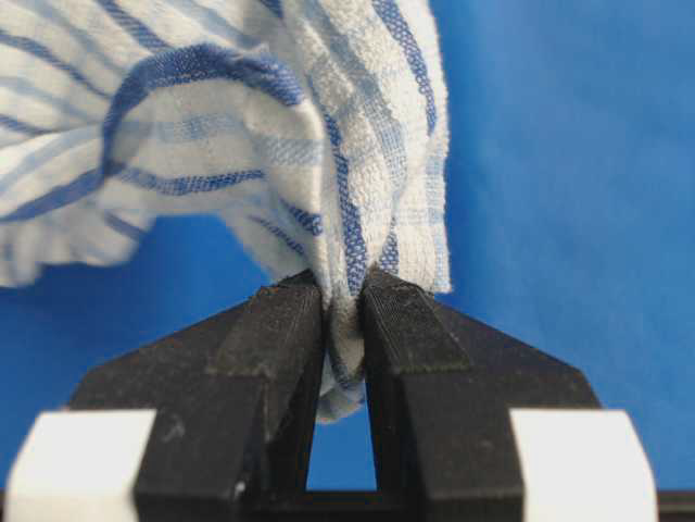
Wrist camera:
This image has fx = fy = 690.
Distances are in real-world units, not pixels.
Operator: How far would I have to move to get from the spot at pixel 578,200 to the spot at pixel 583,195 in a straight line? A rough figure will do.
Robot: Approx. 3 millimeters
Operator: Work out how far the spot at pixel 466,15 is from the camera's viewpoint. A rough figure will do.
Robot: Approx. 288 millimeters
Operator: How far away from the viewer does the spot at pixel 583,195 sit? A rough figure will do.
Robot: Approx. 287 millimeters
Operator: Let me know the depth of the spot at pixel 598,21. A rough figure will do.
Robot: Approx. 294 millimeters
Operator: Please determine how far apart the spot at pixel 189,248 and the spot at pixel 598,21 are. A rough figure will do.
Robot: Approx. 198 millimeters
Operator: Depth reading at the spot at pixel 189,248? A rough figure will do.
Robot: Approx. 284 millimeters
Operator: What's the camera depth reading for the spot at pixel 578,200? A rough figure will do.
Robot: Approx. 287 millimeters
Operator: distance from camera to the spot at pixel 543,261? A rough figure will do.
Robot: Approx. 283 millimeters
